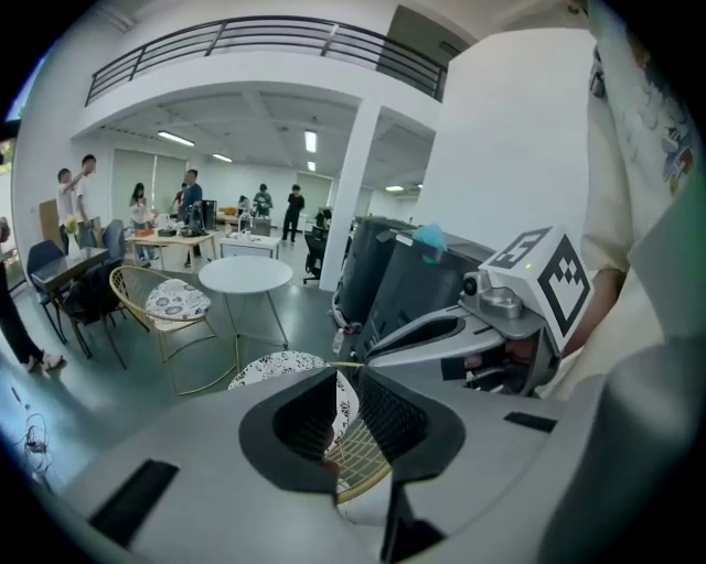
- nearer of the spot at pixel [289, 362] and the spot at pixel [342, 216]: spot at pixel [289, 362]
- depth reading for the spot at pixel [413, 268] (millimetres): 683
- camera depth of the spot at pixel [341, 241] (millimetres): 2040
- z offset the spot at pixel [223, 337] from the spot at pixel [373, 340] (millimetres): 189
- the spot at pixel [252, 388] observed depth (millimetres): 68
